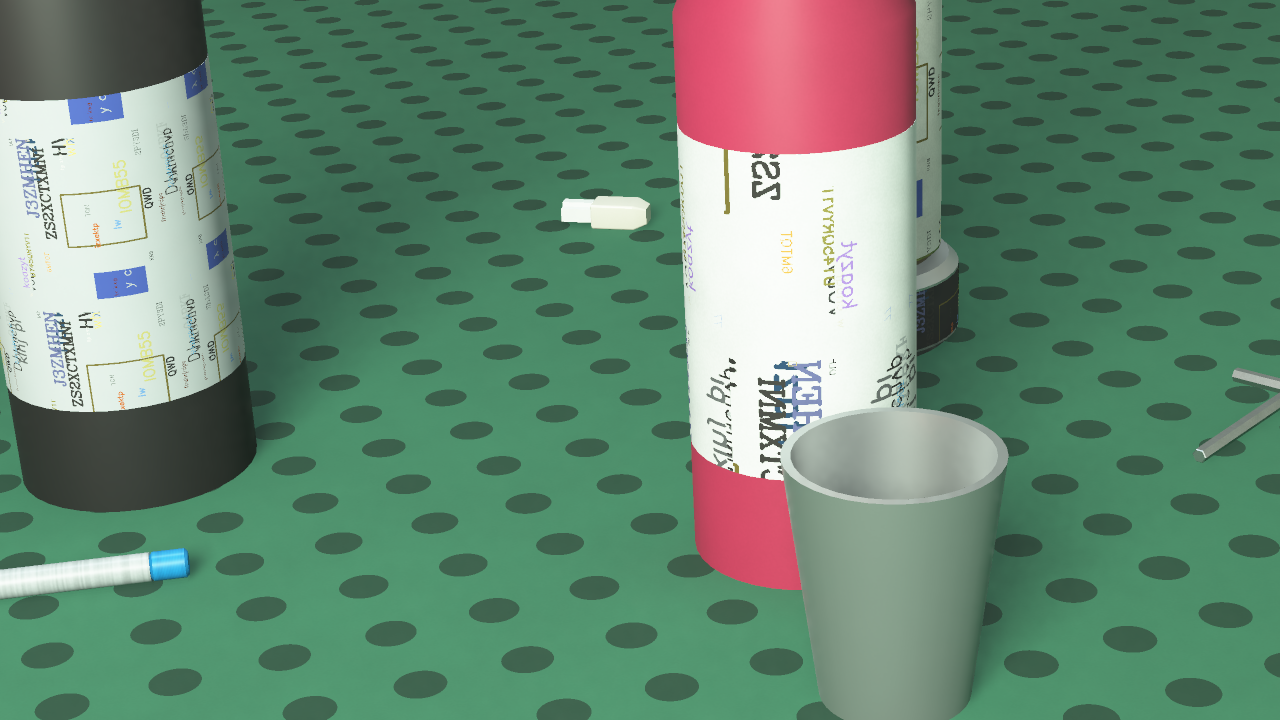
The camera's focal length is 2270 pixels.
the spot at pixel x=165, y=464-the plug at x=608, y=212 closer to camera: The spot at pixel x=165, y=464
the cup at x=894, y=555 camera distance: 635 mm
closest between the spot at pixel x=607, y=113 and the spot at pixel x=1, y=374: The spot at pixel x=1, y=374
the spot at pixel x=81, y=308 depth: 795 mm
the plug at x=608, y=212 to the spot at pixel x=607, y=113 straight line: 194 mm
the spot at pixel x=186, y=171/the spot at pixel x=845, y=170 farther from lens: The spot at pixel x=186, y=171
